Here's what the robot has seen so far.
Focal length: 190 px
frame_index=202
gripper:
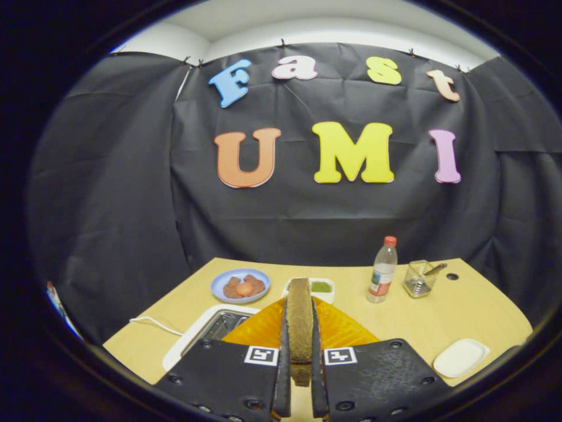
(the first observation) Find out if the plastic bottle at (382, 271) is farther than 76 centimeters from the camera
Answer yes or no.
No
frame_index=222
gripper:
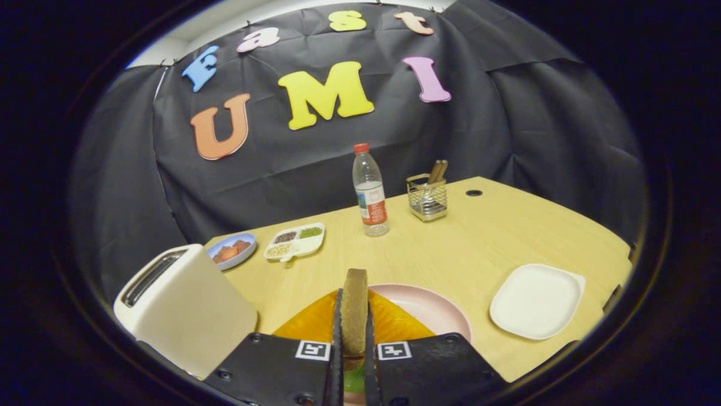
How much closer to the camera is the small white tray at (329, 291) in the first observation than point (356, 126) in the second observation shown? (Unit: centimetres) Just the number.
19.3
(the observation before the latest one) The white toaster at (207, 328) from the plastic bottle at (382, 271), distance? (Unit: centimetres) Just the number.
43.2
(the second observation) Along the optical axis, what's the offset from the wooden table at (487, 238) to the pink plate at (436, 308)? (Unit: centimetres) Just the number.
-13.1
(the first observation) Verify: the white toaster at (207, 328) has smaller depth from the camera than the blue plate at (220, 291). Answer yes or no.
Yes
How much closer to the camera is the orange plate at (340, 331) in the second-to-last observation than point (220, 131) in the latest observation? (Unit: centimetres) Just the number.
53.1
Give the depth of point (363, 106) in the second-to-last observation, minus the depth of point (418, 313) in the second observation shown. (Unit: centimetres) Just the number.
45.6
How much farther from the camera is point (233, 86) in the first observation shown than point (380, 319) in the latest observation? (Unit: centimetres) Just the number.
64.2
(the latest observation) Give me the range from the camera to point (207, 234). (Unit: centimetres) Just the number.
69.2
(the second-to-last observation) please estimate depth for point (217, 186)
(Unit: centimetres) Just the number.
83.0
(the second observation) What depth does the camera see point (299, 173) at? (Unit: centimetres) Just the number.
72.3
